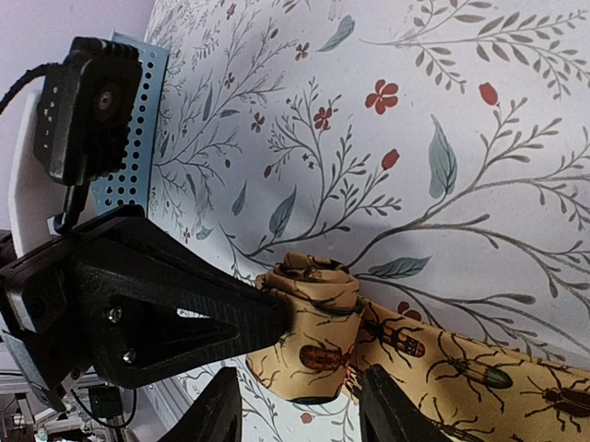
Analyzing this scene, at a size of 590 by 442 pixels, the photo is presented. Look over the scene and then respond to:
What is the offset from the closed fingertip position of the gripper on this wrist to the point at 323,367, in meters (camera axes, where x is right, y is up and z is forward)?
(0.009, -0.003, 0.015)

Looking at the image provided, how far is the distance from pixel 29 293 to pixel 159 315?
64 millimetres

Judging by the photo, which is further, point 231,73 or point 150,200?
point 150,200

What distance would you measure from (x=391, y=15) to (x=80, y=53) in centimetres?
13.1

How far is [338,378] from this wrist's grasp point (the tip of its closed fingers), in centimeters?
2.6

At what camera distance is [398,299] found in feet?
0.40

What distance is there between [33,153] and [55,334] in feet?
0.23

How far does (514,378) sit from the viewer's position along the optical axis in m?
0.07

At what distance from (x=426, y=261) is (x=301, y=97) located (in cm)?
11.0

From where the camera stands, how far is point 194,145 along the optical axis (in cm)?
26.9

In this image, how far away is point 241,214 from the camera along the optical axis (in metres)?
0.21

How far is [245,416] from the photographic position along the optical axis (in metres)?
0.20

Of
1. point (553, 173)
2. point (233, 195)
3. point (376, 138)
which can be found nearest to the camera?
point (553, 173)

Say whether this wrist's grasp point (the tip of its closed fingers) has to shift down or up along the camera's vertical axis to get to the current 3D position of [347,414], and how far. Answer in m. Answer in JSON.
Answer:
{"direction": "down", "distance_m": 0.047}

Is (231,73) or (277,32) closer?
(277,32)

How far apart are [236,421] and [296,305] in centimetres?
4.7

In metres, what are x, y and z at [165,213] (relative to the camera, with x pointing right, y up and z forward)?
(-0.141, 0.006, 0.320)

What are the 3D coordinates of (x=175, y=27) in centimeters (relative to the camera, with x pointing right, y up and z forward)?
(-16.6, 26.3, 35.5)

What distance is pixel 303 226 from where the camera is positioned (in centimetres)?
16.3

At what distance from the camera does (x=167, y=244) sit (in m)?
0.12

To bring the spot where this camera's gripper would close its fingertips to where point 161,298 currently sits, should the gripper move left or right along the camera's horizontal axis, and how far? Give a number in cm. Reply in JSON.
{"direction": "left", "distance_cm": 4.9}

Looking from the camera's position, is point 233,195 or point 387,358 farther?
point 233,195

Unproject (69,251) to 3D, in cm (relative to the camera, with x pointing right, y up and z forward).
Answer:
(-8.5, -1.2, 9.6)

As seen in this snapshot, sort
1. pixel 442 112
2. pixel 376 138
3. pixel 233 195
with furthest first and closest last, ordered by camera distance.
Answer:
pixel 233 195 > pixel 376 138 > pixel 442 112

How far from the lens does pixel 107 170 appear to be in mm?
108

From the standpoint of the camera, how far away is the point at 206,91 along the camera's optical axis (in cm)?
25.7

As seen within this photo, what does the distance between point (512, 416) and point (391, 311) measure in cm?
6.2
